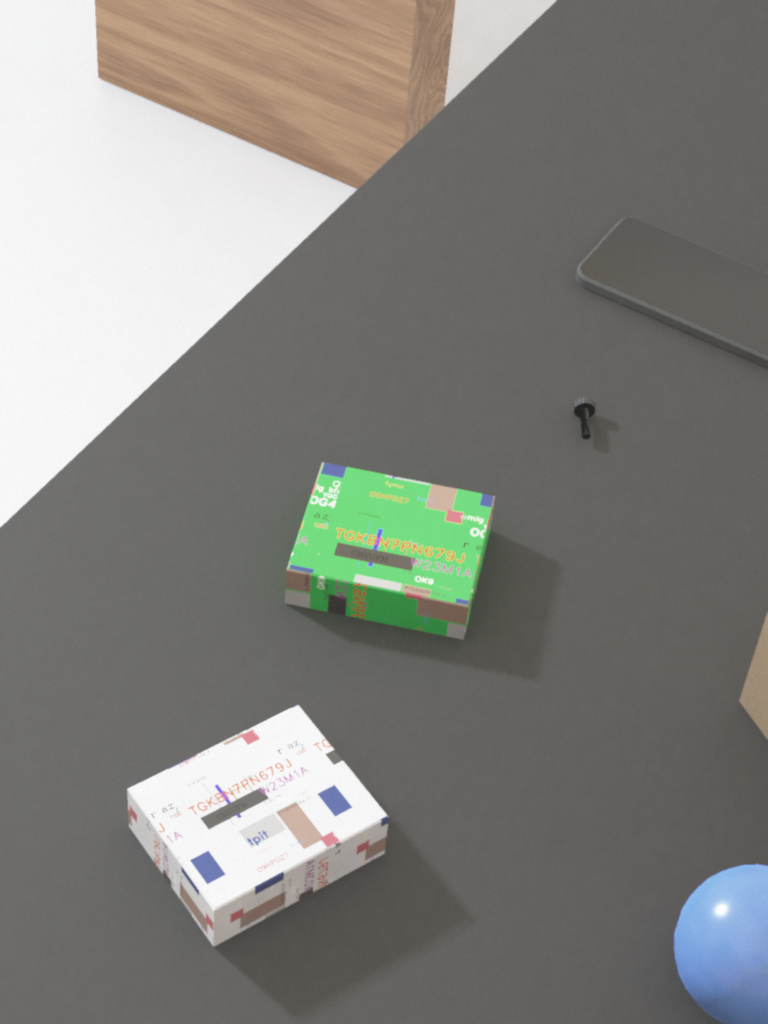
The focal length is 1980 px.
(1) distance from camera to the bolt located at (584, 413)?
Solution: around 106.2 centimetres
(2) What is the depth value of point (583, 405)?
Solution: around 106.4 centimetres
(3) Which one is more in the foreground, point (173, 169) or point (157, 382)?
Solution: point (157, 382)
